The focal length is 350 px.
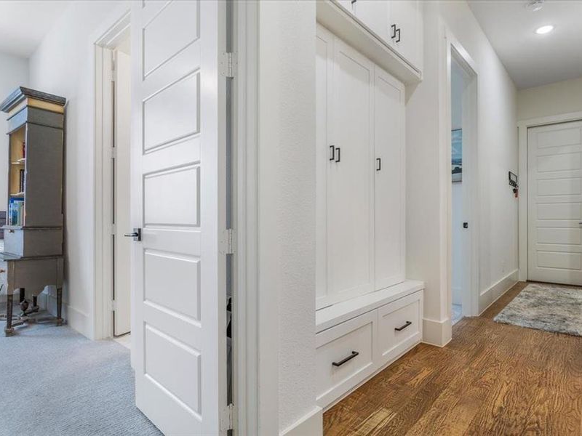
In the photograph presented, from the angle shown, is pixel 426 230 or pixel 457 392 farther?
pixel 426 230

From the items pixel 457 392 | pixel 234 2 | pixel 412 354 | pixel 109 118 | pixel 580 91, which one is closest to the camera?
pixel 234 2

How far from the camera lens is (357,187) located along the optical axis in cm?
207

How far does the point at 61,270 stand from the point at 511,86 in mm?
5776

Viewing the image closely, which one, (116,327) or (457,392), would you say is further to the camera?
(116,327)

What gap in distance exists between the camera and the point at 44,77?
3639mm

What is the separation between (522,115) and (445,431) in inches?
204

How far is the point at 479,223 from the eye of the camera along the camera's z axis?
321cm

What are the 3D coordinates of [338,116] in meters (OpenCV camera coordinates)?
(0.27, -0.57, 1.93)

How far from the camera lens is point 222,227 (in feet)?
4.02

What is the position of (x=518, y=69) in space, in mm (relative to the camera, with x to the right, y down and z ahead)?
(2975, -1946, 4437)

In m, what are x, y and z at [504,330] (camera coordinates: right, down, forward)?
(1.75, 0.93, 2.78)

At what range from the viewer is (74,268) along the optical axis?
3032 millimetres

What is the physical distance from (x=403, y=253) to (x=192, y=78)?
1.88 metres

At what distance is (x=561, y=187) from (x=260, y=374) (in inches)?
212

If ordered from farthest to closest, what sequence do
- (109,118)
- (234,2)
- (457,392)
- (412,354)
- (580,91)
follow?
1. (580,91)
2. (109,118)
3. (412,354)
4. (457,392)
5. (234,2)

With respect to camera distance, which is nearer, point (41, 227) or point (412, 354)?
point (412, 354)

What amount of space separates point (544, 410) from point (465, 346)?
2.73 feet

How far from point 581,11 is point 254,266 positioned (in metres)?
4.10

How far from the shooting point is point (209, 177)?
125 cm

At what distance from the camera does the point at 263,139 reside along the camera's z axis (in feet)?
3.97

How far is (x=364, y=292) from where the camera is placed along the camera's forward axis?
211cm

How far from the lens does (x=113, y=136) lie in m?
2.78
